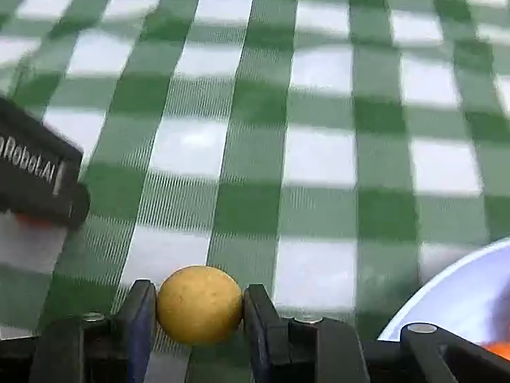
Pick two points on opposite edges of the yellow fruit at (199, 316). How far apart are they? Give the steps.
Real size ≈ 2.2 cm
Opposite edges: (199, 265), (199, 345)
Apparent size = 345 - 265 = 80 px
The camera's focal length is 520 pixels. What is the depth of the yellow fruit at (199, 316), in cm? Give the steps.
Distance from the camera = focal length · real size / apparent size = 520 · 2.2 / 80 = 14.3 cm
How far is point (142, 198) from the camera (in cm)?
23.1
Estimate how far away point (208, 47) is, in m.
0.289
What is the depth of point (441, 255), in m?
0.200
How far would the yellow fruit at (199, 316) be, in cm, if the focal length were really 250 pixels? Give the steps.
Distance from the camera = focal length · real size / apparent size = 250 · 2.2 / 80 = 6.9 cm
